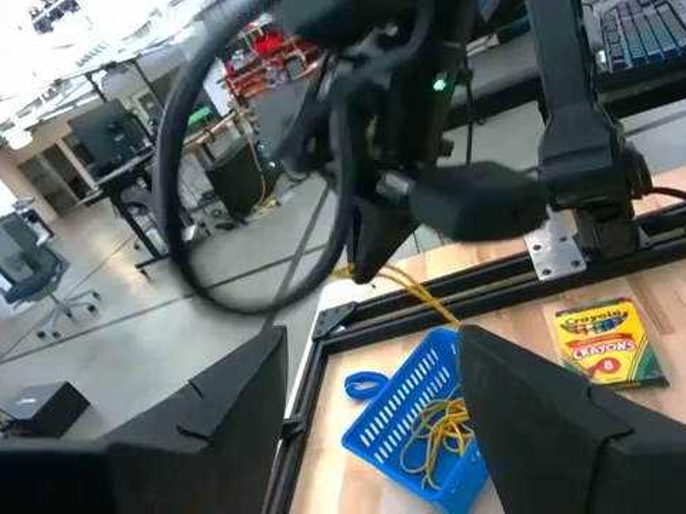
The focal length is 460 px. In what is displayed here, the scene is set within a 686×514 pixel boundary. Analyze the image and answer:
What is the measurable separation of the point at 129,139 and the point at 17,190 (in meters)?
2.095

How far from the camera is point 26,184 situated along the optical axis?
16.609 ft

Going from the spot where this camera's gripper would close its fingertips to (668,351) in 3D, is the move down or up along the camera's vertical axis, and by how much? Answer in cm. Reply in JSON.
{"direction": "down", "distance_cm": 5.9}

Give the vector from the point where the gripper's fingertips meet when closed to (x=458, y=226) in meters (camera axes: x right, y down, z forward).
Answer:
(0.047, -0.035, 0.114)

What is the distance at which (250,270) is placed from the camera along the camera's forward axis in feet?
11.020

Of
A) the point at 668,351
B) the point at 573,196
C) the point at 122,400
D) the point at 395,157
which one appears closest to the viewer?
the point at 395,157

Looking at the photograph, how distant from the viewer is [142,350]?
10.171 ft

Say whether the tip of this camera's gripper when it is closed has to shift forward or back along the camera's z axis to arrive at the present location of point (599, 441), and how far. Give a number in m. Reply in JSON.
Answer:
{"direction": "back", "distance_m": 0.050}

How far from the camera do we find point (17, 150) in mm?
4938

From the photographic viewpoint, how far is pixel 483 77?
82.0cm

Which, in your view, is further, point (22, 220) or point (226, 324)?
point (22, 220)

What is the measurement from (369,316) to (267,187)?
4.164 metres

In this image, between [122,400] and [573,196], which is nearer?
[573,196]

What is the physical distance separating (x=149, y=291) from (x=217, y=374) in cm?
426.8

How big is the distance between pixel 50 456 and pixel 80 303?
508.5 cm

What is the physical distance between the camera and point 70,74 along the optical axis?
15.725 feet

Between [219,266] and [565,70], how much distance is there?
3.530m

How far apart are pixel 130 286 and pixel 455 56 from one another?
4649 mm

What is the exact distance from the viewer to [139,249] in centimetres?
491.5

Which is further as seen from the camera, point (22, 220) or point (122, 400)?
point (22, 220)

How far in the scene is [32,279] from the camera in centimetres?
409.0

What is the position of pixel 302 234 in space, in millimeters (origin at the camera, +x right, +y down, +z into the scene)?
(-304, -163, 3437)

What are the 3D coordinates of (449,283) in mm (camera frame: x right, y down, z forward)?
(133, 33, 584)

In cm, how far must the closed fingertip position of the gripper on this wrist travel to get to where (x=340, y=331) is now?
50.8

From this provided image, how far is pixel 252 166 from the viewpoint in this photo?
4.477 metres

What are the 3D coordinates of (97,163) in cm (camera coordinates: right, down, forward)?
(-202.9, -77.4, 376.6)

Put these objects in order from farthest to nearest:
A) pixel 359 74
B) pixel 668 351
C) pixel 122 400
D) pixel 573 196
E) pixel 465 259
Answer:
pixel 122 400 > pixel 465 259 > pixel 573 196 > pixel 668 351 > pixel 359 74
